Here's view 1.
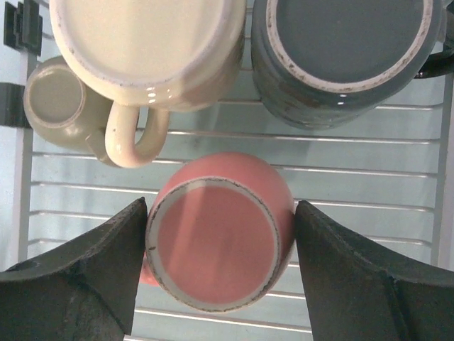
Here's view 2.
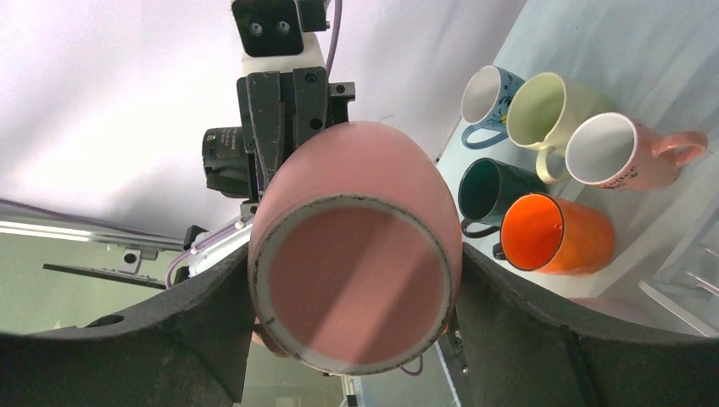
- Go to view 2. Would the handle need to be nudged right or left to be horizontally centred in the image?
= left
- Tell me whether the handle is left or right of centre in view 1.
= left
